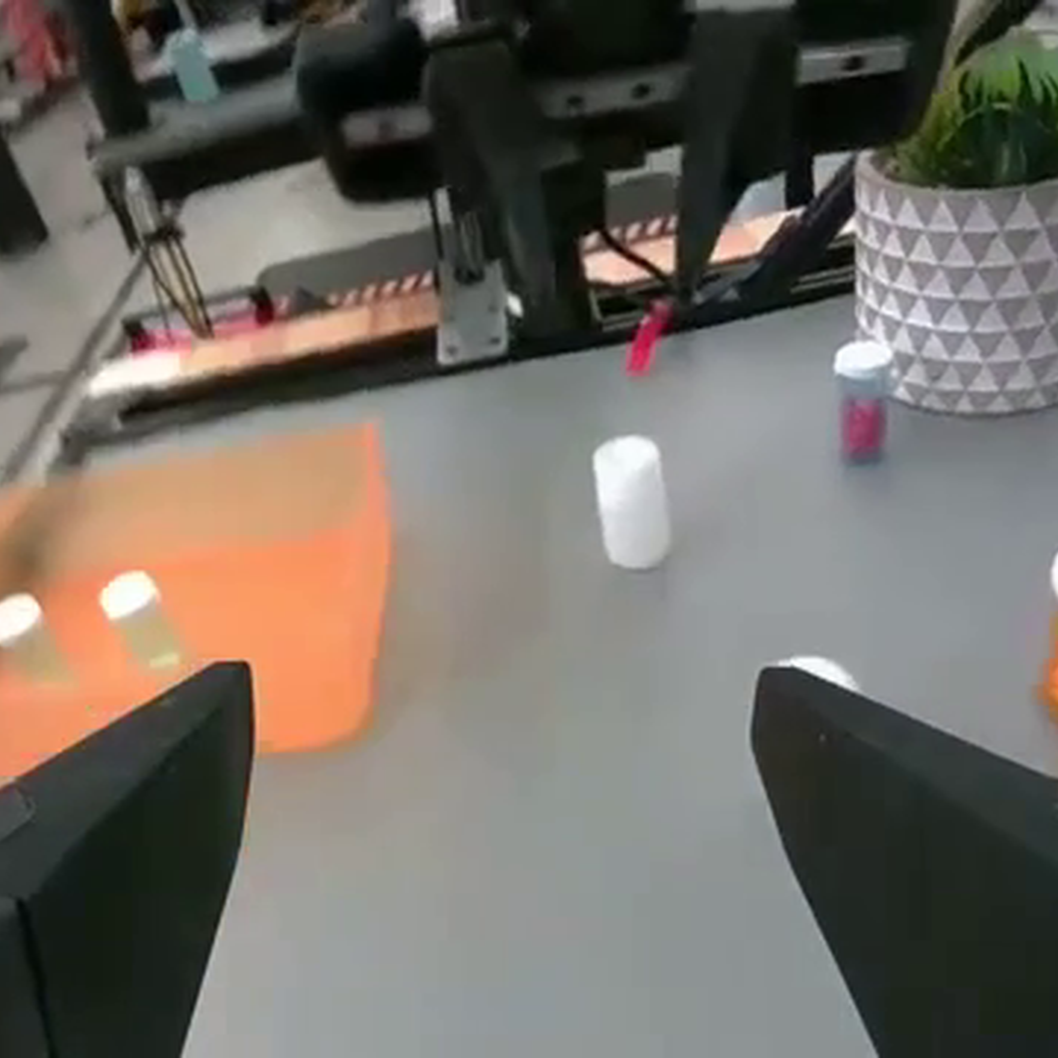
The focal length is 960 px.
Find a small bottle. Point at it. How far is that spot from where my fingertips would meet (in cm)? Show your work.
Where the fingertips would meet: pixel (510, 705), depth ≈ 11.0 cm
Small bottle: pixel (862, 365), depth ≈ 46.6 cm
Forward = object depth - fingertip depth = 46.6 - 11.0 = 35.6 cm
Right of the fingertips ≈ 20.6 cm
Down from the fingertips ≈ -10.4 cm
Straight-line distance = sqrt(forward^2 + right^2 + down^2) = sqrt(35.6^2 + 20.6^2 + (-10.4)^2) = 42.4 cm
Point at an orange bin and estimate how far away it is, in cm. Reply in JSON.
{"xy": [248, 524], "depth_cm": 56.6}
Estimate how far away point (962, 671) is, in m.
0.384
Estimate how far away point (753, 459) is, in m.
0.521
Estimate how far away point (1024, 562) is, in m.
0.420
